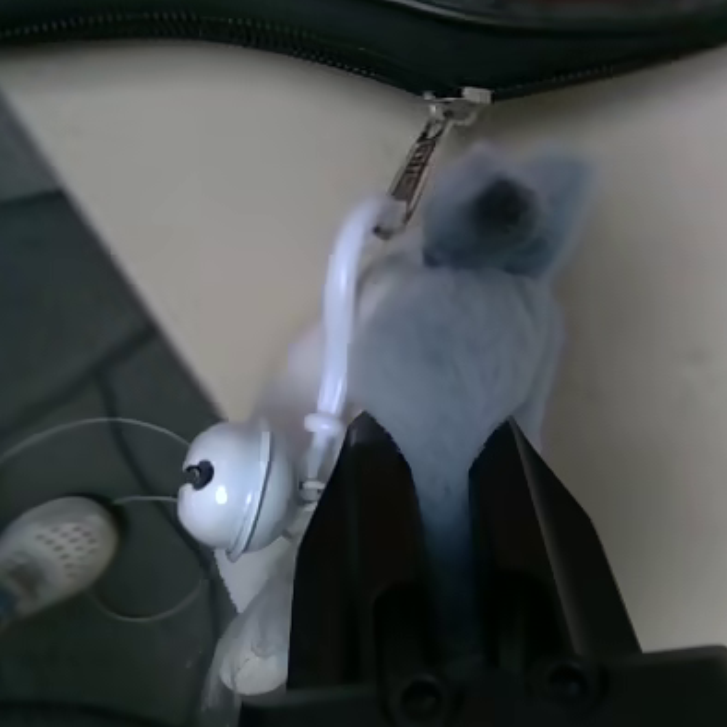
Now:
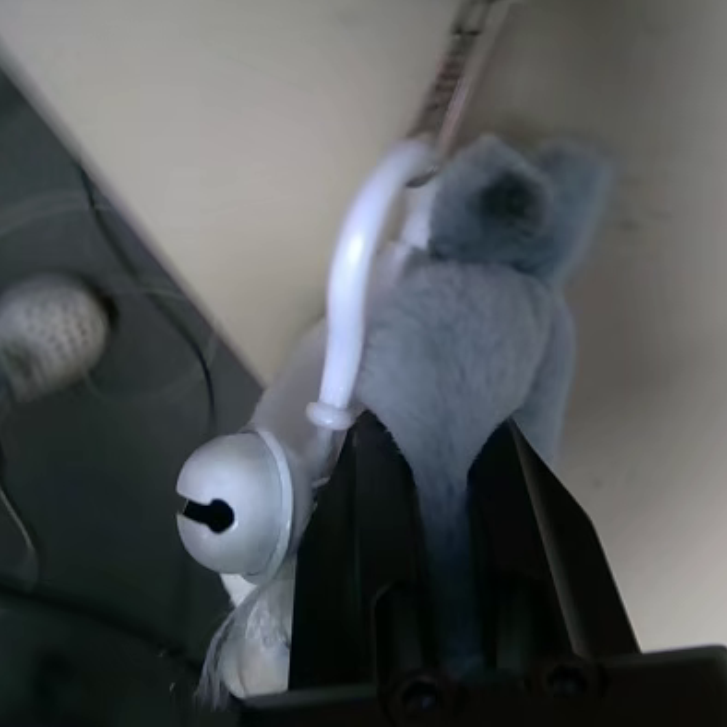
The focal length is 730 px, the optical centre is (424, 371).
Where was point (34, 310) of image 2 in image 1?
[44, 523]
